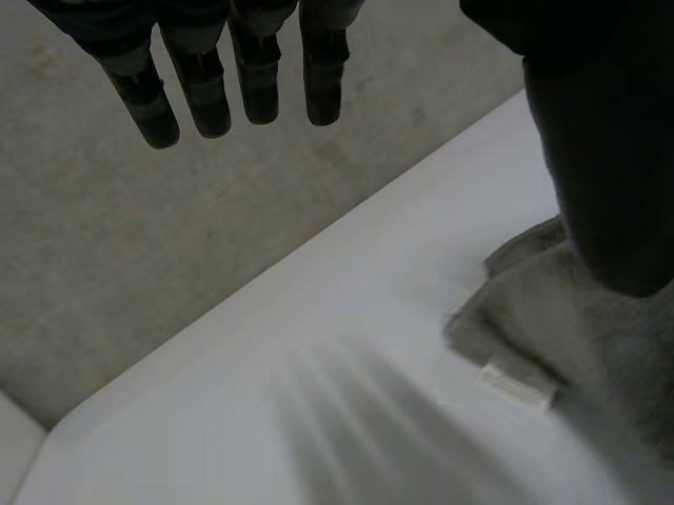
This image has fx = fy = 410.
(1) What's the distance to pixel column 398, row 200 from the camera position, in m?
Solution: It's 0.630 m away.
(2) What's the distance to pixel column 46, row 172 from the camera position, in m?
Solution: It's 0.559 m away.
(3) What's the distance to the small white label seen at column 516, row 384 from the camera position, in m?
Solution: It's 0.228 m away.
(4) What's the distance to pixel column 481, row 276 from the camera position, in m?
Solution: It's 0.340 m away.
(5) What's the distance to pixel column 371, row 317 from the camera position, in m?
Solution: It's 0.379 m away.
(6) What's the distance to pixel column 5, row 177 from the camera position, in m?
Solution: It's 0.544 m away.
